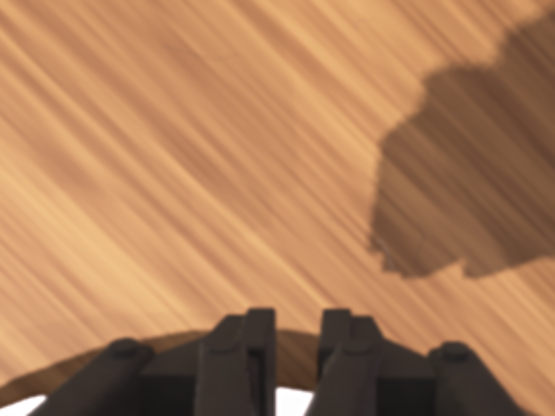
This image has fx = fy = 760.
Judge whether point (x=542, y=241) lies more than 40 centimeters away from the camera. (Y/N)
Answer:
N
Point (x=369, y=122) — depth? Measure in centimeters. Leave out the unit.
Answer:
17.0
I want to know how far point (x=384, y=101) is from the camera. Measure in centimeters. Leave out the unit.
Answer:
16.9
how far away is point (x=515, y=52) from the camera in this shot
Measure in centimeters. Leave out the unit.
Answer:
16.5
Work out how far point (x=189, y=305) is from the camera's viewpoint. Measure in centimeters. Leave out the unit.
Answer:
17.9
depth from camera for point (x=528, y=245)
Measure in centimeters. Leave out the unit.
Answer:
17.1
